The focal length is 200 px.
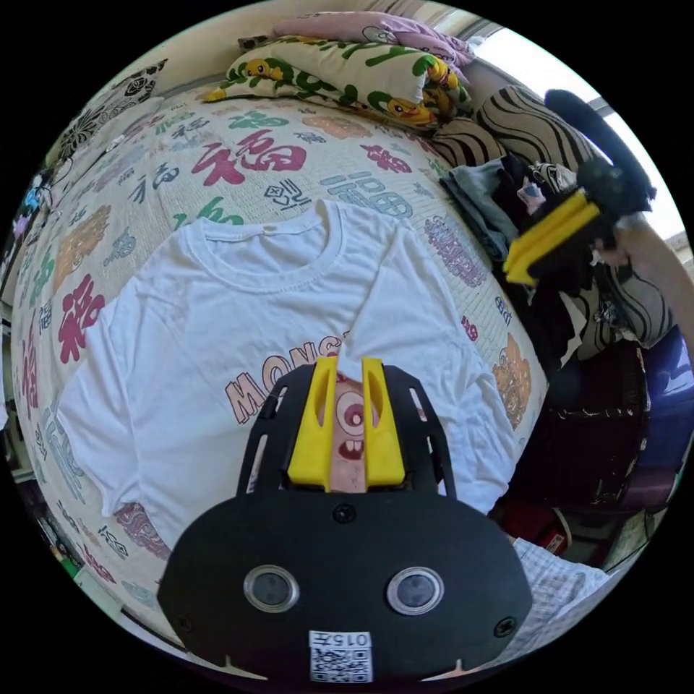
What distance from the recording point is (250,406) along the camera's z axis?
22.4 centimetres

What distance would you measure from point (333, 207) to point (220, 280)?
22.9 cm

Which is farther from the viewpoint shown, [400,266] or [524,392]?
[524,392]

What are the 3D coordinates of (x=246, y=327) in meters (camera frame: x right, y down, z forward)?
(-0.129, -0.034, 0.234)

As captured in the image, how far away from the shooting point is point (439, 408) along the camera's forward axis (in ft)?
0.966

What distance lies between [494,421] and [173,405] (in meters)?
0.550

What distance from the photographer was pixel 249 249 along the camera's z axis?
246 millimetres

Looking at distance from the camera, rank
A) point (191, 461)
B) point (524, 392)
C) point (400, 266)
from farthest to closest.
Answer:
point (524, 392) → point (400, 266) → point (191, 461)

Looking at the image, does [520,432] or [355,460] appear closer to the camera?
[355,460]

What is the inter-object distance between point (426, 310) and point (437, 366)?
97 mm

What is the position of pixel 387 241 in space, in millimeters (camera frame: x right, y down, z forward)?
(67, -201, 326)

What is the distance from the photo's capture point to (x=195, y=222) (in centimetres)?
21.1

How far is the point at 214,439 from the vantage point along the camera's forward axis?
0.671 feet

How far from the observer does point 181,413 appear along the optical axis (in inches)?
7.67

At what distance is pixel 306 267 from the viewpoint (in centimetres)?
26.9

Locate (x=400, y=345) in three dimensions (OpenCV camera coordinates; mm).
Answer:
(75, -14, 297)

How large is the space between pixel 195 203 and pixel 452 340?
1.680 ft

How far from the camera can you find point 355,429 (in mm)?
256

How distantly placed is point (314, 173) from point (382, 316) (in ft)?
1.090

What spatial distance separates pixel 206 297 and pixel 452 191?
68.8cm

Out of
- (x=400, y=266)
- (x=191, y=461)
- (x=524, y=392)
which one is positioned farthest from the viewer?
(x=524, y=392)

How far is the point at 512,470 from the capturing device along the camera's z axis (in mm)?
366

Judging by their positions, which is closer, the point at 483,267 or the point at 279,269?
the point at 279,269
